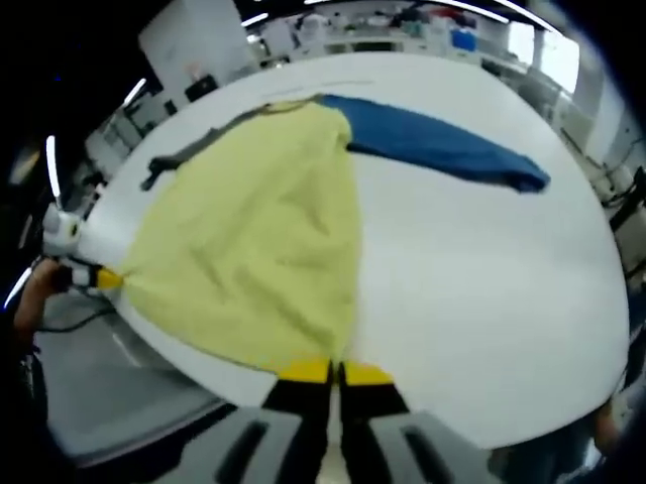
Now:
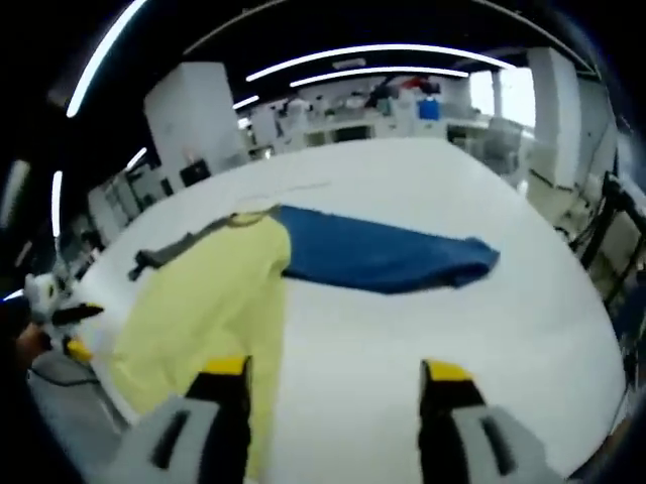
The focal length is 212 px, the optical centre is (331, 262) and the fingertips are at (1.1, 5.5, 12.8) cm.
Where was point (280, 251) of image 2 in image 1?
[341, 127]
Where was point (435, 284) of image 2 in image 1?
[502, 183]
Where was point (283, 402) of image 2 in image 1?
[367, 278]
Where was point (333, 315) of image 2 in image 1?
[412, 188]
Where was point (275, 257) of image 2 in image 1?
[338, 130]
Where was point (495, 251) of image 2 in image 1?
[547, 175]
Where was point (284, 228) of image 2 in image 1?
[335, 111]
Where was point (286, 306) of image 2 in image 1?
[356, 176]
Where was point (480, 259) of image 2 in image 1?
[537, 175]
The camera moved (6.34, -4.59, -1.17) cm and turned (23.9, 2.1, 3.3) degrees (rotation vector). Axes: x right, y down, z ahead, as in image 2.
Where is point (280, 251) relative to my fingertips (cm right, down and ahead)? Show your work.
Same point in image 1: (341, 127)
Lens distortion: large, but it has little effect on this depth
With the camera's turn undone = (341, 127) rotated by (-23.9, -2.1, -3.3) degrees = (328, 230)
Disparity in x = 328 − 280 = 48 px
Pixels from centre = 328 − 331 = -3 px
Depth = (focal length × move right − pixels from centre × move ahead) ÷ disparity = (212 × 6.34 − (-3) × (-1.17)) ÷ 48 = (1344.08 − 3.51) ÷ 48 = 1340.57 ÷ 48 = 27.9 cm
Right of the camera ≈ -6.9 cm
Down from the camera ≈ -1.4 cm
Offset = (right, down, depth) − fingertips = (-6.9, -1.4, 27.9) − (1.1, 5.5, 12.8) = (-8.0, -6.9, 15.1) cm
Would the fingertips close on that exact spot? no
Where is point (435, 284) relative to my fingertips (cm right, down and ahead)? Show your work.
Same point in image 1: (502, 183)
Lens distortion: too large to triangulate
Estimated depth ≈ 20.2 cm
Right of the camera ≈ 10.9 cm
Down from the camera ≈ 2.4 cm
Offset = (right, down, depth) − fingertips = (10.9, 2.4, 20.2) − (1.1, 5.5, 12.8) = (9.8, -3.1, 7.4) cm
Would the fingertips close on that exact spot? no
